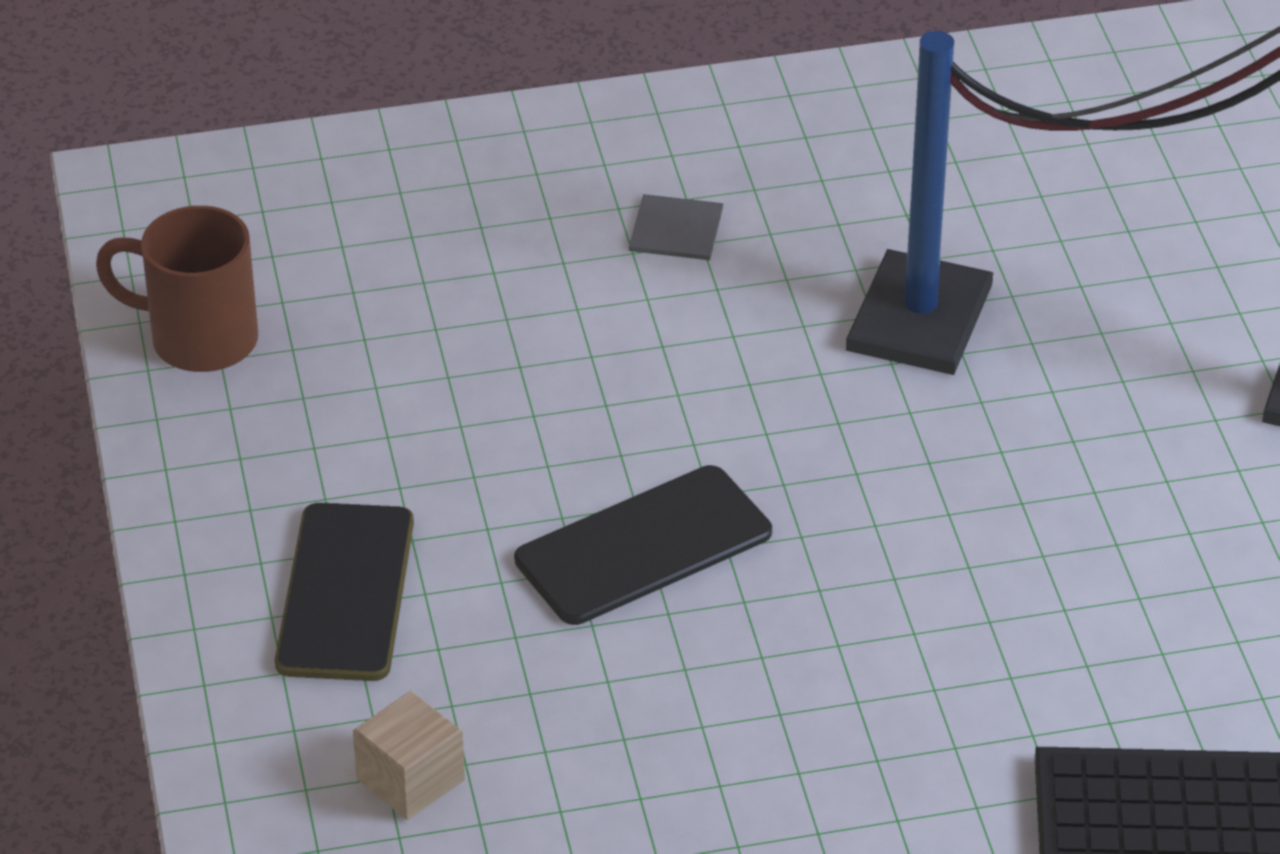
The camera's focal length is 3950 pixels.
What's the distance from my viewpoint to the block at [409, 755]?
2.28 m
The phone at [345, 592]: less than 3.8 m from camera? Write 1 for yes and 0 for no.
1
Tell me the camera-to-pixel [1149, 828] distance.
2.28 m
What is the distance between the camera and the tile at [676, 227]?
2.69 m
